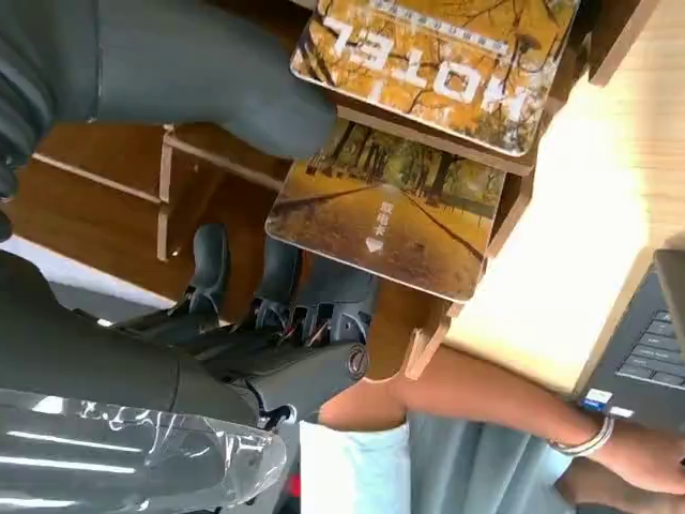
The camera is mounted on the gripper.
Q1. 0.6 m — is the spot at (670, 246) closer than that to the camera?
A1. Yes.

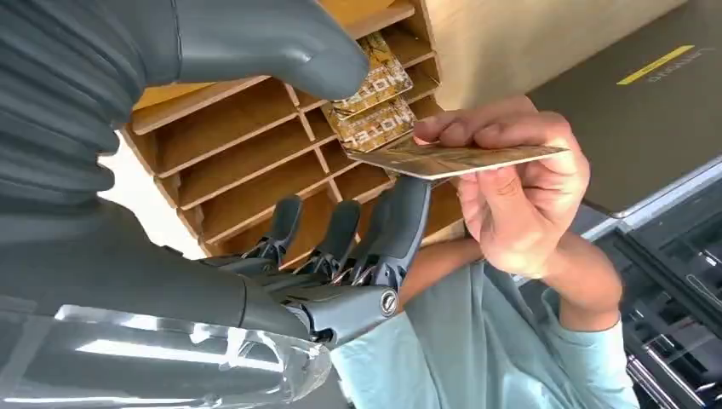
Q2. 0.4 m — is the spot at (410, 51) closer than that to the camera?
A2. Yes.

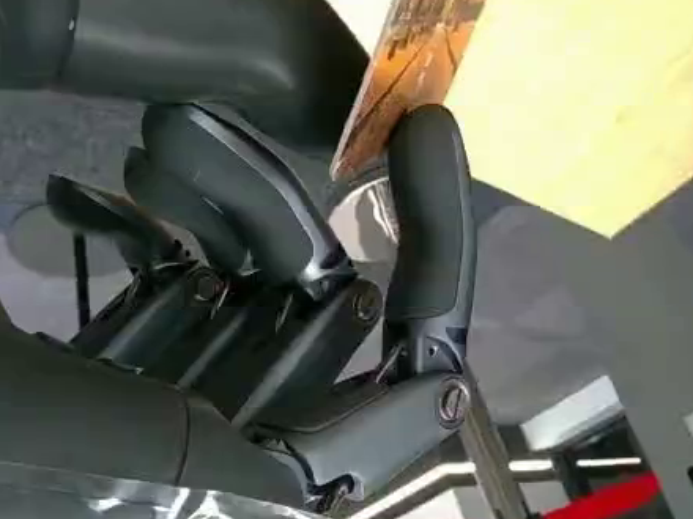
Q3. 0.2 m — is the spot at (591, 90) closer than that to the camera?
A3. No.

